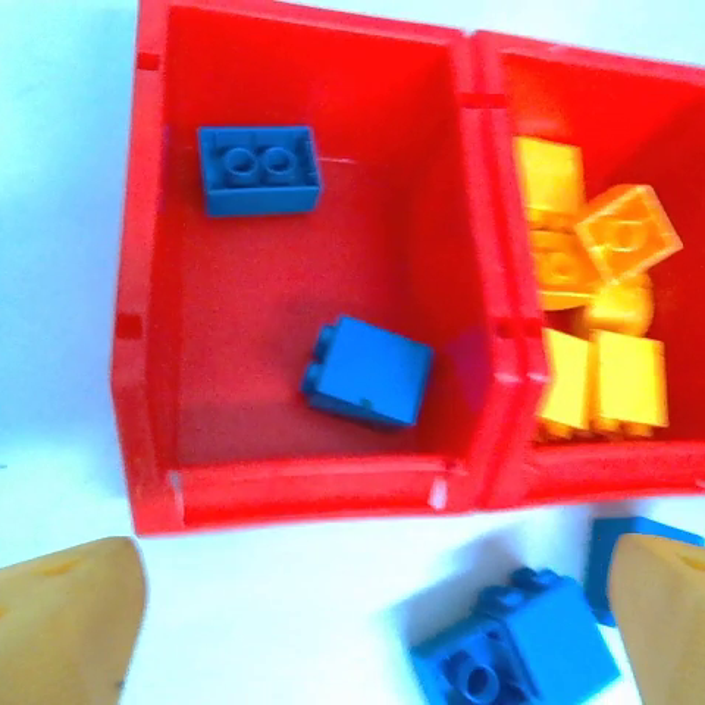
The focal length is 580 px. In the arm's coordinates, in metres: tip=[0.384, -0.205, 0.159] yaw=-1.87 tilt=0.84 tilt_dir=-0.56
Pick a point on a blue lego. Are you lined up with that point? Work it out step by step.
Blue lego: at (259, 169)
Going straight down, the gripper lands at: (275, 567)
Gap right in the image ≈ -0.018 m
Gap up in the image ≈ 0.162 m
Image right, in the arm's axes = (cos(yaw), sin(yaw)) = (cos(-1.87), sin(-1.87)) = (-0.295, -0.956)
Image up, in the arm's axes = (-sin(yaw), cos(yaw)) = (0.956, -0.295)
Move = gap right · image right + gap up · image up = -0.018 · (-0.295, -0.956) + 0.162 · (0.956, -0.295) = (0.160, -0.031) m
New position = tip + move = (0.384, -0.205) + (0.160, -0.031) = (0.544, -0.236) m
Distance to move = √(0.160² + (-0.031)²) = 0.163 m
Lined up (within 0.02 m)? 0.163 ≥ 0.02, so no
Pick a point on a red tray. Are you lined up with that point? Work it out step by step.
Red tray: at (410, 246)
Going straight down, the gripper lands at: (275, 567)
Gap right in the image ≈ 0.053 m
Gap up in the image ≈ 0.139 m
Image right, in the arm's axes = (cos(yaw), sin(yaw)) = (cos(-1.87), sin(-1.87)) = (-0.295, -0.956)
Image up, in the arm's axes = (-sin(yaw), cos(yaw)) = (0.956, -0.295)
Move = gap right · image right + gap up · image up = 0.053 · (-0.295, -0.956) + 0.139 · (0.956, -0.295) = (0.117, -0.092) m
New position = tip + move = (0.384, -0.205) + (0.117, -0.092) = (0.501, -0.297) m
Distance to move = √(0.117² + (-0.092)²) = 0.149 m
Lined up (within 0.02 m)? 0.149 ≥ 0.02, so no
